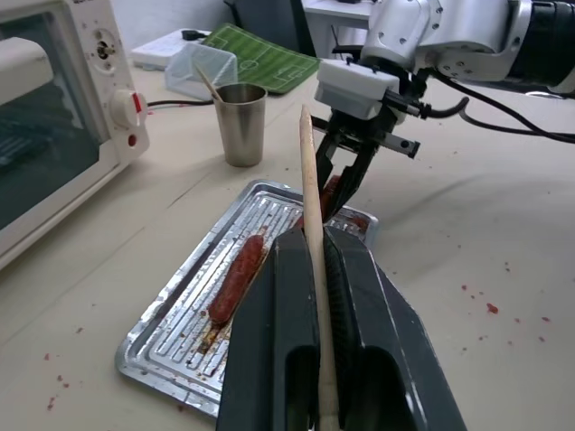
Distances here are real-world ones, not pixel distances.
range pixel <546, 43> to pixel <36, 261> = 43.8 cm
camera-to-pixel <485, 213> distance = 37.2 cm
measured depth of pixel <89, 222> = 35.5 cm
